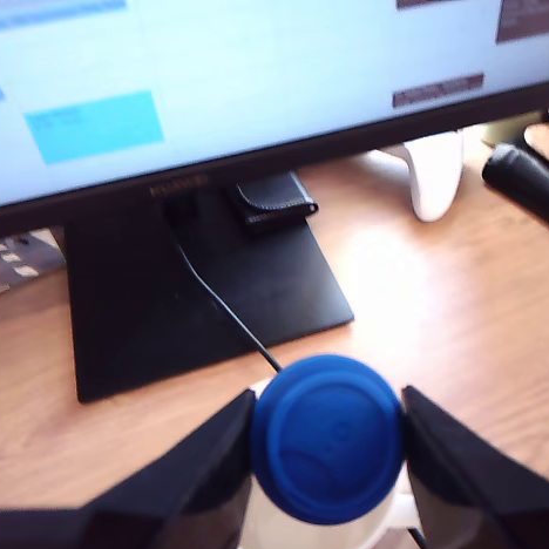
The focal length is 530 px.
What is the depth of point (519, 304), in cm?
37.6
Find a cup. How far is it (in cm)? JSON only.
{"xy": [329, 493], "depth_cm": 10.9}
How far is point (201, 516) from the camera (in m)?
0.09
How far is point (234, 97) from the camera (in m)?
0.28
